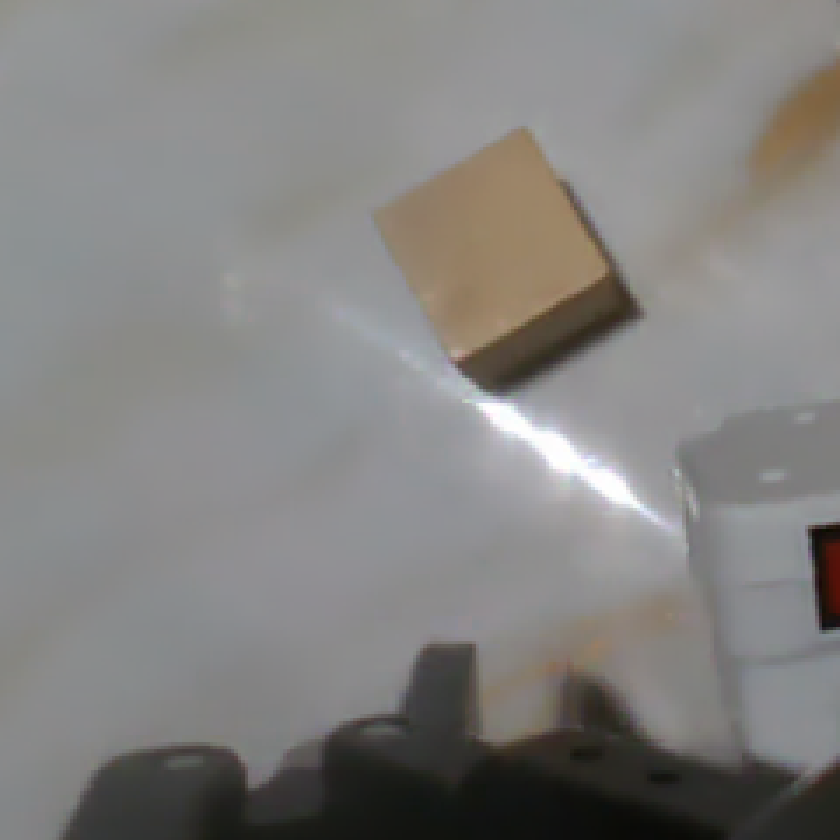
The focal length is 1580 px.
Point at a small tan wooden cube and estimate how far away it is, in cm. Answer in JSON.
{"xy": [495, 246], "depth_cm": 25.7}
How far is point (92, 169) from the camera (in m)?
0.300
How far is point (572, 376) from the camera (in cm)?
28.1
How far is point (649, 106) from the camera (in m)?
0.289
